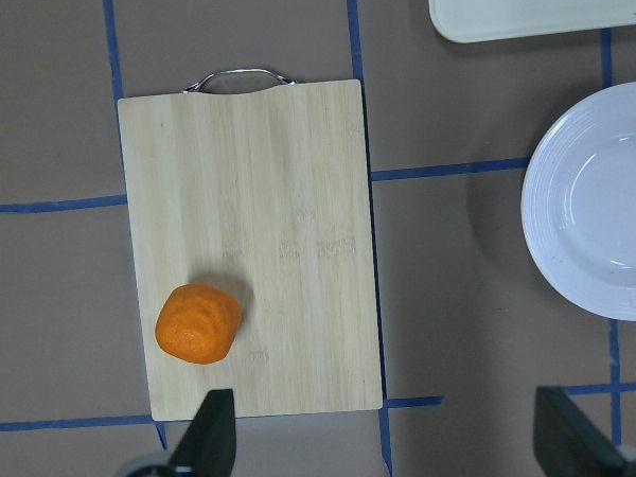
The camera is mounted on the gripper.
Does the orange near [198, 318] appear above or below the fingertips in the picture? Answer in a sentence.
In the picture, the orange near [198, 318] is above the fingertips.
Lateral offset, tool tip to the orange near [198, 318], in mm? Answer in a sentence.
The off-center distance of the orange near [198, 318] from the gripper centerline is 140 mm to the left.
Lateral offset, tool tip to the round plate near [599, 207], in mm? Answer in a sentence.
The off-center distance of the round plate near [599, 207] from the gripper centerline is 241 mm to the right.
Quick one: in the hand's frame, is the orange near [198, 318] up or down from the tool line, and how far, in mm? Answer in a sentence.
The gripper's vertical error to the orange near [198, 318], expressed in its own frame, is 56 mm down.
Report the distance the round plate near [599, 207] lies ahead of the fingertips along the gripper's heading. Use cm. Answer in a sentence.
The gripper's remaining advance to be level with the round plate near [599, 207] is 33.7 cm.
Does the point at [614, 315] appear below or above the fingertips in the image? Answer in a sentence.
The point at [614, 315] appears above the fingertips in the image.
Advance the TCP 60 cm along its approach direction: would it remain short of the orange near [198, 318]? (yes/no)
no
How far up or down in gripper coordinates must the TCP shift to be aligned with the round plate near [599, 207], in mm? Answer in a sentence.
The up/down move of the end effector in its own frame that lines it up with the round plate near [599, 207] is 37 mm up.
